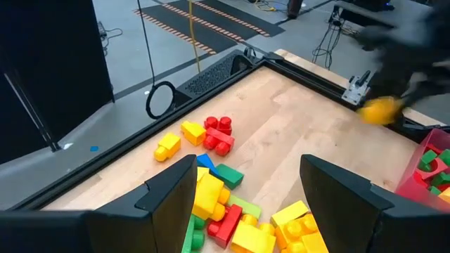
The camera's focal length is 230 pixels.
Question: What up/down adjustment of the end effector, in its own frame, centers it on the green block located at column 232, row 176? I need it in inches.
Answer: down by 7.2in

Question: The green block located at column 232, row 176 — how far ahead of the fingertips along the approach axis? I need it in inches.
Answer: 11.3in

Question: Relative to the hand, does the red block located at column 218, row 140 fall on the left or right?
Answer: left

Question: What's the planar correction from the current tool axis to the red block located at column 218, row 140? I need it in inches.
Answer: left by 1.2in and down by 5.4in

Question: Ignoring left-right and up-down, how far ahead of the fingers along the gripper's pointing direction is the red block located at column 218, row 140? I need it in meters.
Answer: 0.357m

